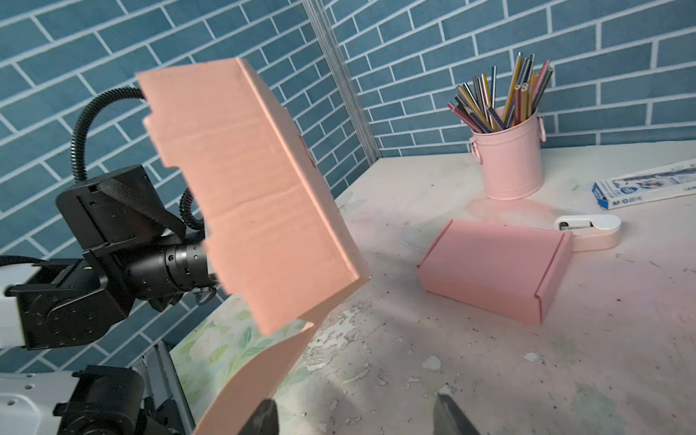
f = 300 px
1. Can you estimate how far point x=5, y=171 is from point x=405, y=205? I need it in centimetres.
68.9 cm
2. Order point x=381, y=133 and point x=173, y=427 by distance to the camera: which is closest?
point x=173, y=427
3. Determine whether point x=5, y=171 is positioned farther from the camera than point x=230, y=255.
yes
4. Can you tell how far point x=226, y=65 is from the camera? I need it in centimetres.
11.5 cm
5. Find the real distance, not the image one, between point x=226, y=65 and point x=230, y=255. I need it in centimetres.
6.8 cm
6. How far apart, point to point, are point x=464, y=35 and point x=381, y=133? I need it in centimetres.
35.0 cm
